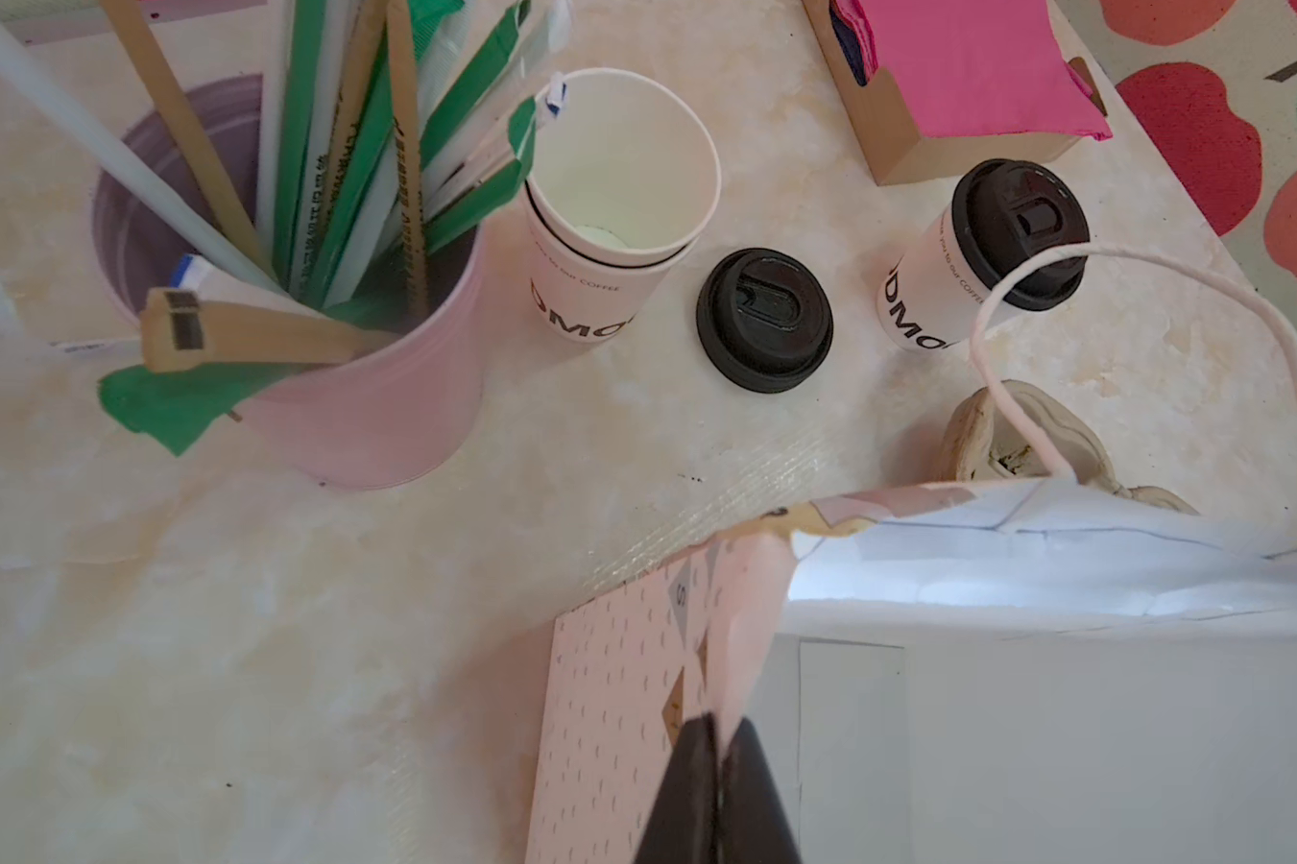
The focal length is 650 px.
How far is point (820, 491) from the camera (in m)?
0.405
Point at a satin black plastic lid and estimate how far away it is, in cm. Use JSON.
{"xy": [760, 316], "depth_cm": 39.8}
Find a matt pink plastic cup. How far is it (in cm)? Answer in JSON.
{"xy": [370, 420], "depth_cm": 23.4}
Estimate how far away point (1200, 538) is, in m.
0.164
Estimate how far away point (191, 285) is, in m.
0.131
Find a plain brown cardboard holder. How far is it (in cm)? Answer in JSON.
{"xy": [907, 156], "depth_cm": 47.1}
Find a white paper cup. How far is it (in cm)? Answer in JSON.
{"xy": [626, 160], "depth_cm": 32.2}
